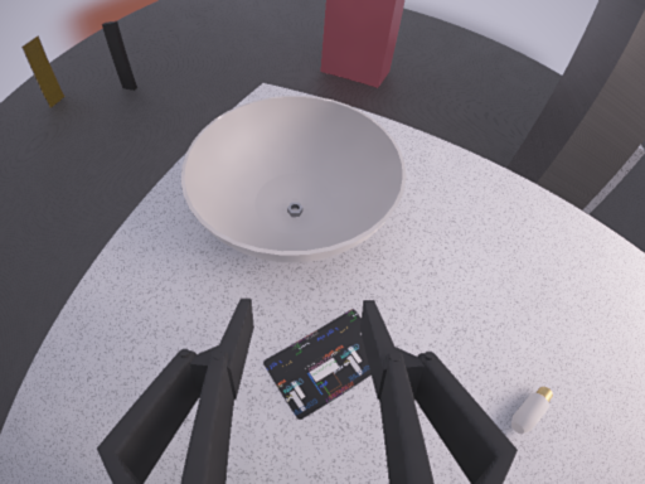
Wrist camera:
Quick one: depth of the plug located at (532,410)?
=> I'd say 18.5 centimeters.
Report the depth value at the nut located at (295,212).
=> It's roughly 28.2 centimeters from the lens.
What depth would a depth sensor at the camera report for the card located at (320,366)?
=> Approximately 22.2 centimeters.
